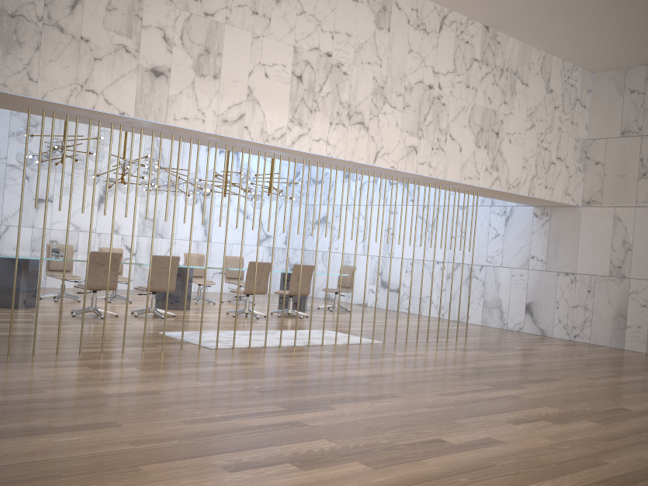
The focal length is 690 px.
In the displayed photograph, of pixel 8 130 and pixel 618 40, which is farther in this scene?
pixel 8 130

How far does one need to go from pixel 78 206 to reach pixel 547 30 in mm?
9981

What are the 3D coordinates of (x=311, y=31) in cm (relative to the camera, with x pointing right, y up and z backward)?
(-16, 263, -858)

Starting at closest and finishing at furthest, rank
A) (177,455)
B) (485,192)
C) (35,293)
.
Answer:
(177,455) → (35,293) → (485,192)

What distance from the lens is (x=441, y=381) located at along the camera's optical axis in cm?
741

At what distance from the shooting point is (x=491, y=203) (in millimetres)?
14493

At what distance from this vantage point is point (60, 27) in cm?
654

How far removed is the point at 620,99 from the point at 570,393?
7.18 metres

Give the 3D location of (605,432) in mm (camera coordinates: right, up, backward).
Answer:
(2301, -1552, -5709)

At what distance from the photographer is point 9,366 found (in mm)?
6184

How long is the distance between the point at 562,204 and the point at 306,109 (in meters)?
6.38

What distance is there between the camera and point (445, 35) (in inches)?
403

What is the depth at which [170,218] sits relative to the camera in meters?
16.3

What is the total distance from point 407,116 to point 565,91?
418cm

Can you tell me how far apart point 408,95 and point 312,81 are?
1.77 meters

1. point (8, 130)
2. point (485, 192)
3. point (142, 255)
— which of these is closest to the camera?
point (485, 192)

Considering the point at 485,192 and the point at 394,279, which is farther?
the point at 394,279

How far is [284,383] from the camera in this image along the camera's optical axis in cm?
655

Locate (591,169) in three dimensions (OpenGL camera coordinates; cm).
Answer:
(494, 135, -1290)

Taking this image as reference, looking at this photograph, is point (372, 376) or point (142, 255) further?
point (142, 255)

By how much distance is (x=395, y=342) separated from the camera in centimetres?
1025

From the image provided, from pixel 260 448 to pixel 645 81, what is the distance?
10756 millimetres

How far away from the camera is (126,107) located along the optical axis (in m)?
7.03
